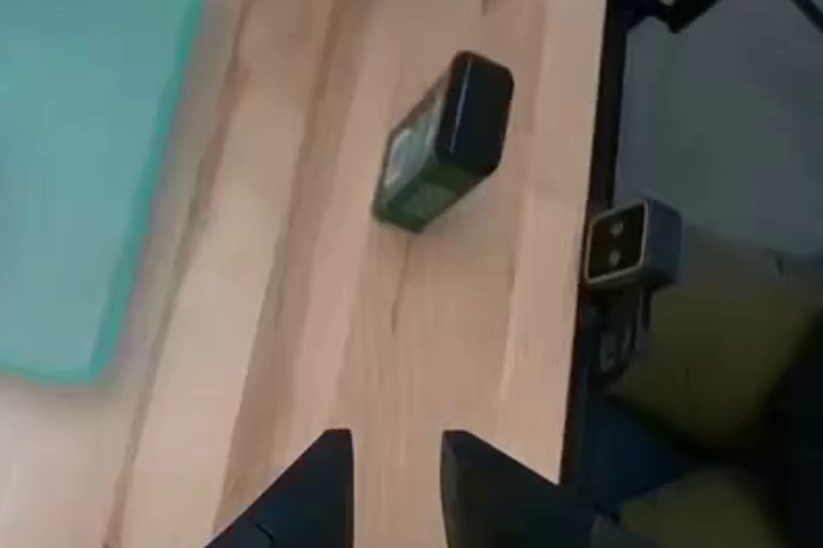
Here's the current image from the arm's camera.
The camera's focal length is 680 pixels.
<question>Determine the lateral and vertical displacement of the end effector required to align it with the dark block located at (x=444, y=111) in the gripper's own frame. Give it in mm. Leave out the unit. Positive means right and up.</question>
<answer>[42, 52]</answer>
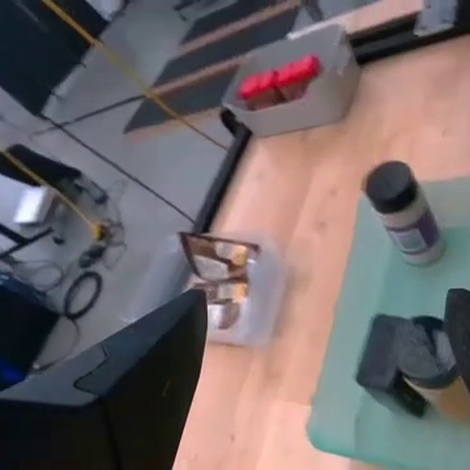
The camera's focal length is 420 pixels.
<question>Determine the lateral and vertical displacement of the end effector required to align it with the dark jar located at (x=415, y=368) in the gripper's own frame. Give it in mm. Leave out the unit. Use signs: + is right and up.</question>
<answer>[76, -120]</answer>
